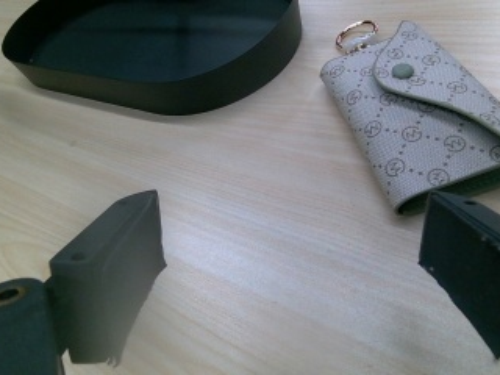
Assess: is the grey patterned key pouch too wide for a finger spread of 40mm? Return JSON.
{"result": true}
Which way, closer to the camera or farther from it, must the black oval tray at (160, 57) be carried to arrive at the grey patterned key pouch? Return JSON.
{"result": "closer"}
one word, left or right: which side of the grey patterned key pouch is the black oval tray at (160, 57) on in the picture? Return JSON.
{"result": "left"}
